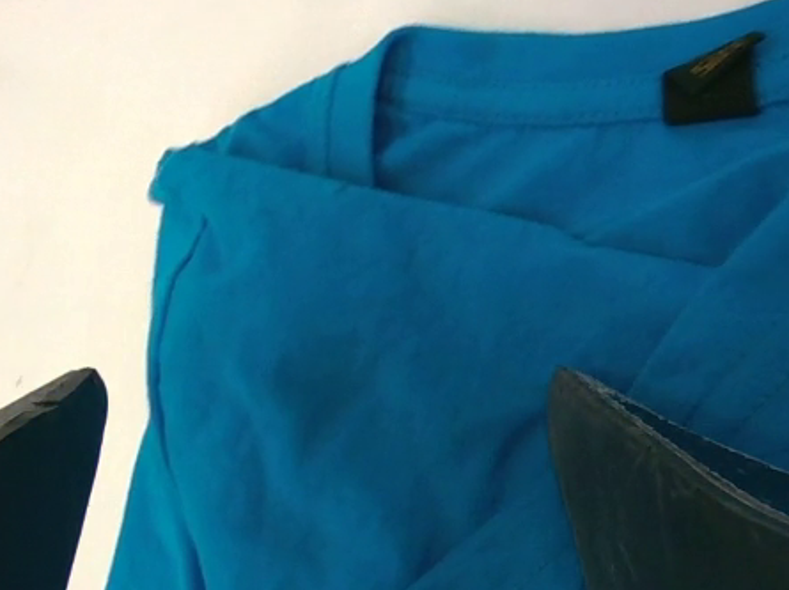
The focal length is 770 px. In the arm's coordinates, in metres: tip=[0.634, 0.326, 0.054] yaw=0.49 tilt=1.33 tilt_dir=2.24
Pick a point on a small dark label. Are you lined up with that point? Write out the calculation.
Small dark label: at (713, 78)
Spot straight below the gripper: (412, 417)
Error right in the picture ≈ 0.075 m
Error up in the picture ≈ 0.058 m
Picture right, in the arm's axes = (cos(yaw), sin(yaw)) = (cos(0.49), sin(0.49)) = (0.882, 0.471)
Picture up, in the arm's axes = (-sin(yaw), cos(yaw)) = (-0.471, 0.882)
Move = error right · picture right + error up · picture up = 0.075 · (0.882, 0.471) + 0.058 · (-0.471, 0.882) = (0.039, 0.086) m
Goal = tip + move = (0.634, 0.326) + (0.039, 0.086) = (0.673, 0.412) m
Distance to move = √(0.039² + 0.086²) = 0.094 m
Lined up (within 0.02 m)? 0.094 ≥ 0.02, so no
